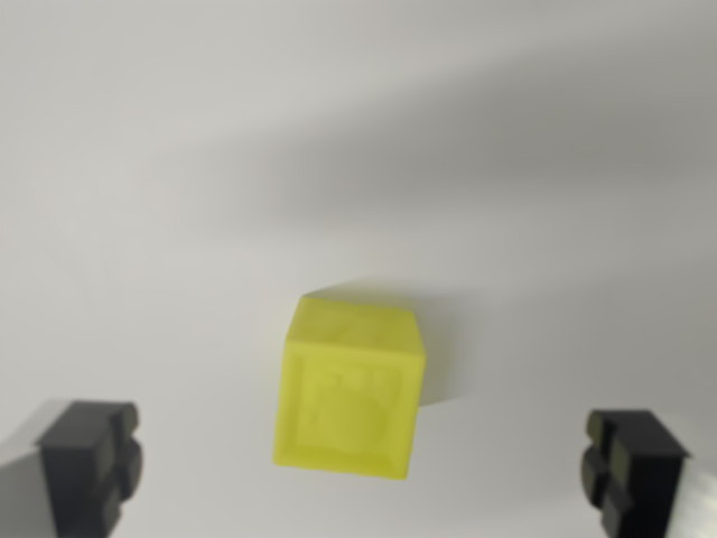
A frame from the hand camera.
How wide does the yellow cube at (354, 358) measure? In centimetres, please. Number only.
5.3
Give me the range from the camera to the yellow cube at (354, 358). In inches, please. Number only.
8.5
